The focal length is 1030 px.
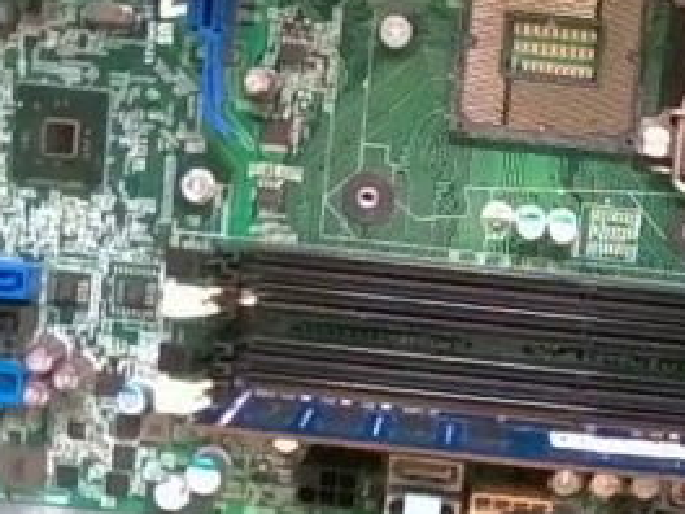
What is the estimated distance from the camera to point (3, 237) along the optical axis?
0.25m

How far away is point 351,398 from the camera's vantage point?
9.14 inches

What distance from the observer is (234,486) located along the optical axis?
0.25 metres

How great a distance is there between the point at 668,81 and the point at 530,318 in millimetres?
62

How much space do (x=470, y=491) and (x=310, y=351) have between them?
0.159 feet

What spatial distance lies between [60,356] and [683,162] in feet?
0.49

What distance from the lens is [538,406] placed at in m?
0.23

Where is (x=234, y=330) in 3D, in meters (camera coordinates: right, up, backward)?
(-0.024, -0.017, -0.237)

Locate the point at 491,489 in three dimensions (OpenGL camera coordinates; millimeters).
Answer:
(34, -52, -231)

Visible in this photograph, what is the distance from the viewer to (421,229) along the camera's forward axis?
237 millimetres

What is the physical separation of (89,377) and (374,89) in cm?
9.5

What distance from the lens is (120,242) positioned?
0.25 meters

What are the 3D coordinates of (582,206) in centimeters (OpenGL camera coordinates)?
(5.6, 1.2, -23.2)

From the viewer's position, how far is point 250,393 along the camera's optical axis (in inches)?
9.00

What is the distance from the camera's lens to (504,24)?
228 millimetres

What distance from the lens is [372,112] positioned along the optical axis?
236mm

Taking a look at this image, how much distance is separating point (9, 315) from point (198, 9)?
0.08m
